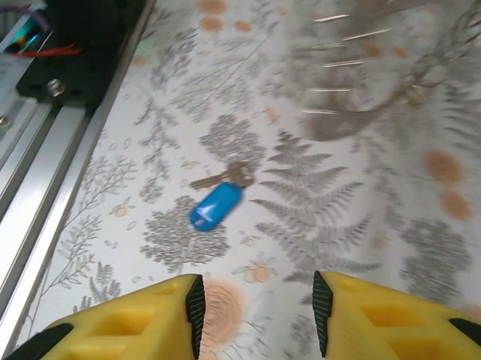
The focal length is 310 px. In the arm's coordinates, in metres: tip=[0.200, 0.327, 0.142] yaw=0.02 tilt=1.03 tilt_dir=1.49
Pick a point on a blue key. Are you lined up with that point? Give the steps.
Blue key: pixel (215, 207)
Where the gripper would land, going straight down: (225, 332)
Offset right in the image ≈ -0.011 m
Offset up in the image ≈ 0.085 m
Image right, in the arm's axes = (cos(yaw), sin(yaw)) = (cos(0.02), sin(0.02)) = (1.000, 0.020)
Image up, in the arm's axes = (-sin(yaw), cos(yaw)) = (-0.020, 1.000)
Move = offset right × image right + offset up × image up = -0.011 × (1.000, 0.020) + 0.085 × (-0.020, 1.000) = (-0.013, 0.085) m
Target = tip + move = (0.200, 0.327) + (-0.013, 0.085) = (0.187, 0.412) m
Distance to move = √((-0.013)² + 0.085²) = 0.086 m
Lined up (within 0.02 m)? 0.086 ≥ 0.02, so no
